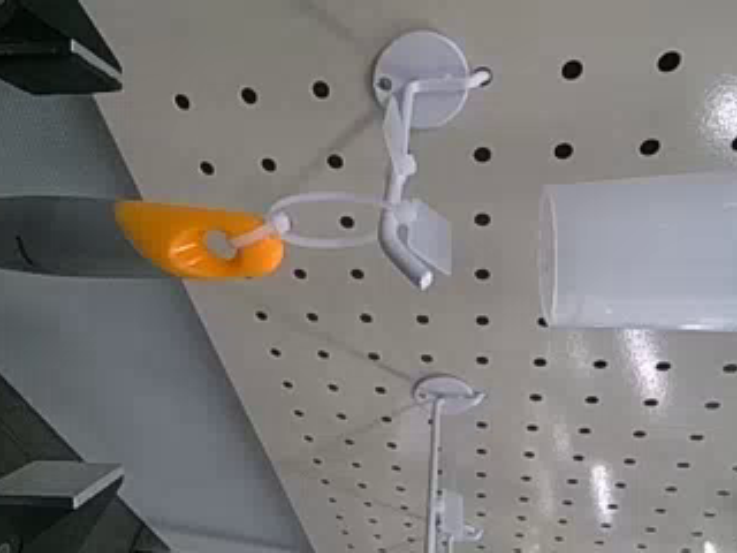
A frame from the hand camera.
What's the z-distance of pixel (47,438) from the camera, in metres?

0.483 m.

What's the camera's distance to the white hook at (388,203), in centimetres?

11.6 cm.

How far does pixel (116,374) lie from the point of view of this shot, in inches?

15.6 in.

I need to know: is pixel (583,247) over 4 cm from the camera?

Yes.

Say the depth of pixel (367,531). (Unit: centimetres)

42.1 cm.

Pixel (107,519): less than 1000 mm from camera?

Yes.

